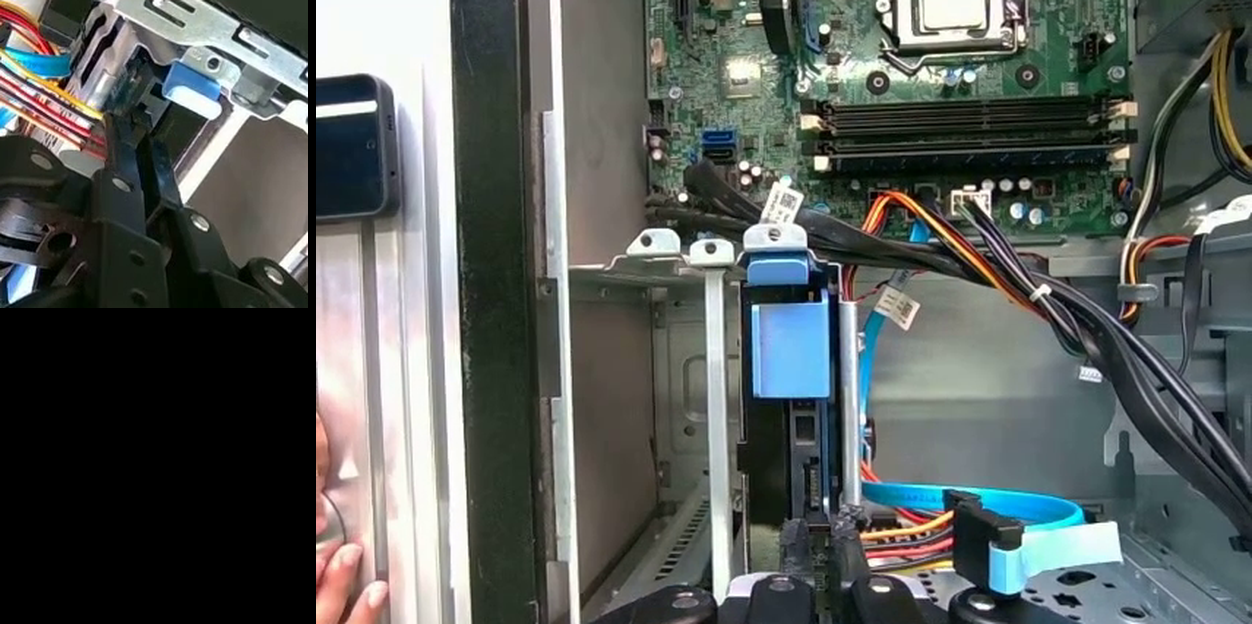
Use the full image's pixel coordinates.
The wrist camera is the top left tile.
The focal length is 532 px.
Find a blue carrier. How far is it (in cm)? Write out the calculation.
Location: (193, 86)
Endpoints: (165, 76), (219, 103)
Apparent size = √((219 − 165)² + (103 − 76)²) = 60 px
Actual size ≈ 1.7 cm
Distance = focal length × actual size / apparent size = 532 × 1.7 / 60 = 15.1 cm
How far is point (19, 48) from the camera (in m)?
0.185
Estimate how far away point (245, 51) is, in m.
0.132
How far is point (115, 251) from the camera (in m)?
0.092
